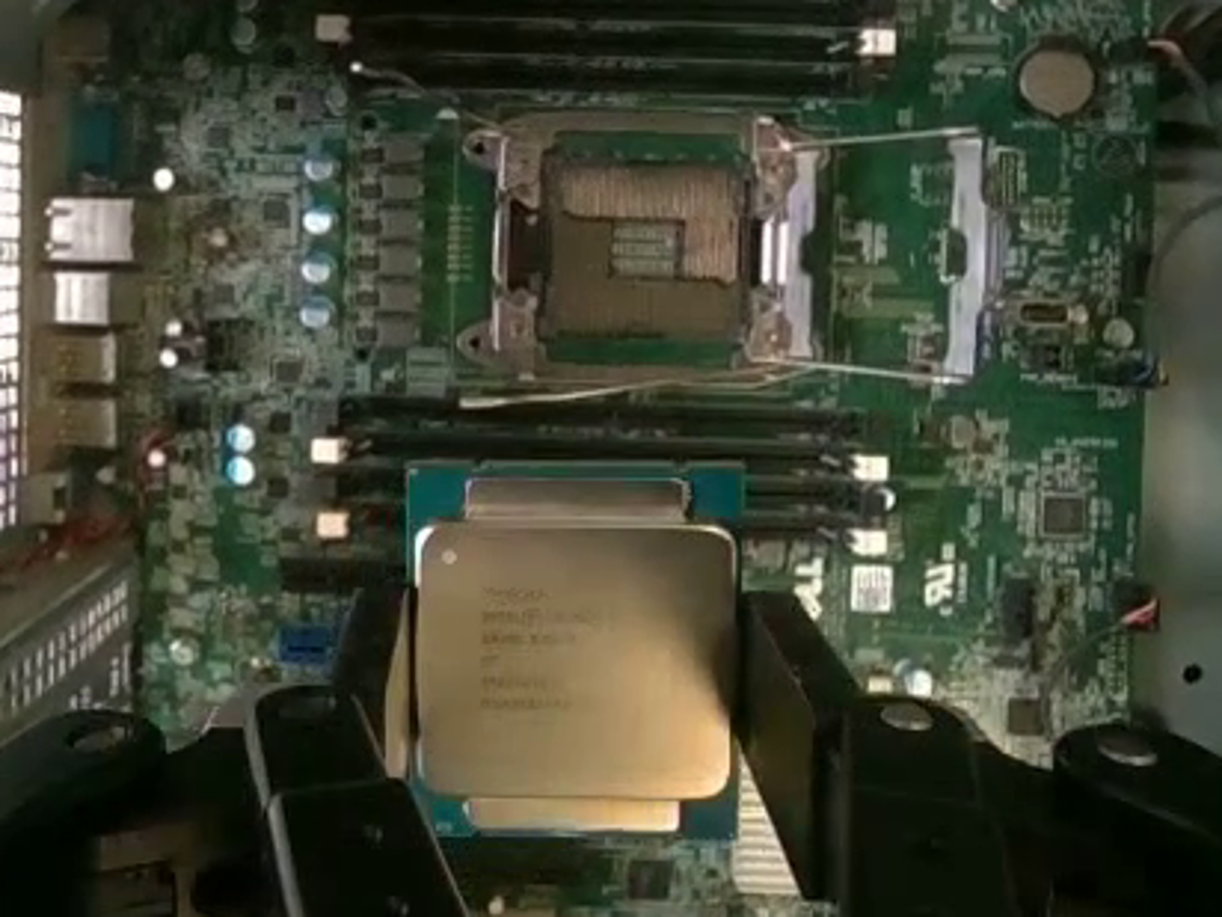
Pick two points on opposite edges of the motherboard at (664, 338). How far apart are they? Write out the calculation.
Physical size ≈ 30.6 cm
Endpoints: (48, 319), (1148, 353)
Size in pixels = √((1148 - 48)² + (353 - 319)²) = 1101 px
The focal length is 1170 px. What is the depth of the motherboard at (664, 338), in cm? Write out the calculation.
Distance = focal length × physical size / size in pixels = 1170 × 30.6 / 1101 = 32.5 cm
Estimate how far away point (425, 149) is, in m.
0.337
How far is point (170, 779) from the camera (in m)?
0.099
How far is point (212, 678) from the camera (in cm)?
34.3
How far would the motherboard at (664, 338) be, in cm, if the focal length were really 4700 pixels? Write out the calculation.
Distance = focal length × physical size / size in pixels = 4700 × 30.6 / 1101 = 130.6 cm
